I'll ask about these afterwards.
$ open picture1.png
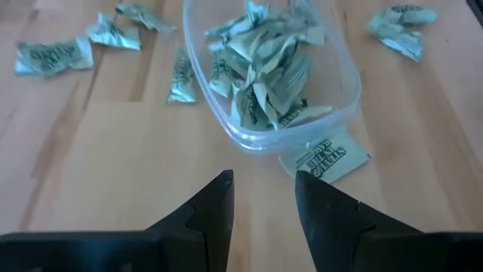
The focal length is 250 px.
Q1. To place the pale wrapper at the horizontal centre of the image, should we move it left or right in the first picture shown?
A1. Right

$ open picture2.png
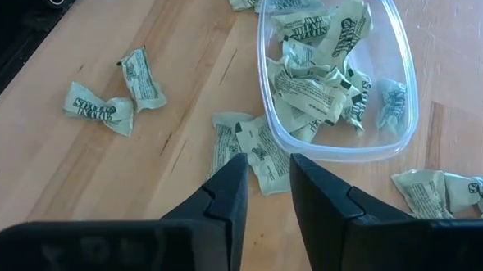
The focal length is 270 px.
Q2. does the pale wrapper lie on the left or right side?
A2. Left

